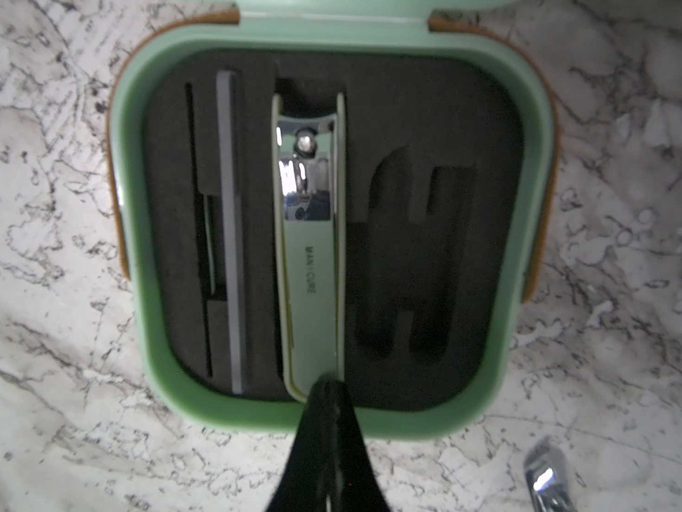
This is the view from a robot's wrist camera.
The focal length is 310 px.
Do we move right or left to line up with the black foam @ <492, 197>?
right
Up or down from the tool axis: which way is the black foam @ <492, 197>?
up
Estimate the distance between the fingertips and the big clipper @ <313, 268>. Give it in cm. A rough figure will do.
4
